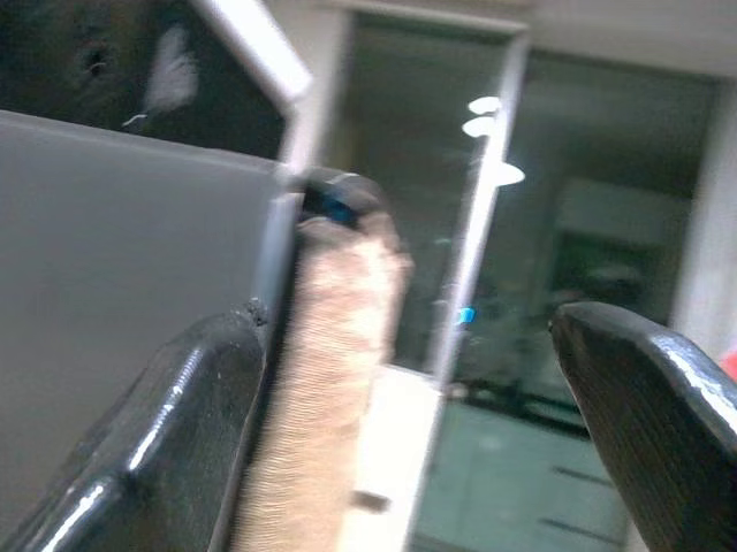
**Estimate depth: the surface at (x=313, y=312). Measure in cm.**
The distance between the lens and the surface at (x=313, y=312) is 22.0 centimetres.

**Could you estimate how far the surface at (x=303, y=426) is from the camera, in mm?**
The depth of the surface at (x=303, y=426) is 219 millimetres.

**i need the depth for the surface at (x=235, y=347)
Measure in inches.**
The depth of the surface at (x=235, y=347) is 3.2 inches.

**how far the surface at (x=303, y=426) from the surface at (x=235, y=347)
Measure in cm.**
The distance separating the surface at (x=303, y=426) and the surface at (x=235, y=347) is roughly 14.8 centimetres.

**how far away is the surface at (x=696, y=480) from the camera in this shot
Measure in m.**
In camera coordinates, the surface at (x=696, y=480) has a depth of 0.062 metres.

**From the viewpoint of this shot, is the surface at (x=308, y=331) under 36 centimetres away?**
yes

